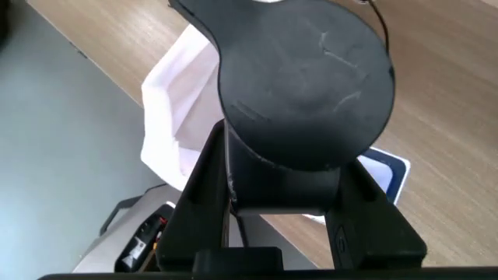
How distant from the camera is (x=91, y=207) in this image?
3.519ft

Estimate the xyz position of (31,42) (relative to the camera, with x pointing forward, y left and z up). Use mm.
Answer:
(1300, 1117, 499)

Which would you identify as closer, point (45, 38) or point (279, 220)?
point (279, 220)

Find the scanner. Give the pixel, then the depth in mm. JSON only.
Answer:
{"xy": [384, 175], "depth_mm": 333}

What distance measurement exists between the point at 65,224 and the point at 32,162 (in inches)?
13.26

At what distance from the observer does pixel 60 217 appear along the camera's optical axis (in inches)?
42.42

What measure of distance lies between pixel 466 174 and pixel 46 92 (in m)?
1.561

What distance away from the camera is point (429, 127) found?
0.353 m

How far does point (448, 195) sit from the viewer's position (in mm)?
333

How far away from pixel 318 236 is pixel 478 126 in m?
0.265

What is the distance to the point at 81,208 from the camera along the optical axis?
1.076 m

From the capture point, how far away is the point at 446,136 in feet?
1.140

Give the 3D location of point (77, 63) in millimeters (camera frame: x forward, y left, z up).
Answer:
(1241, 841, 373)

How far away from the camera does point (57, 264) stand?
3.408ft

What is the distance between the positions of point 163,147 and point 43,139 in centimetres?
117.5

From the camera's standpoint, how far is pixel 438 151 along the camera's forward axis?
0.345 meters

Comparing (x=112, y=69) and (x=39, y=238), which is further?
(x=39, y=238)
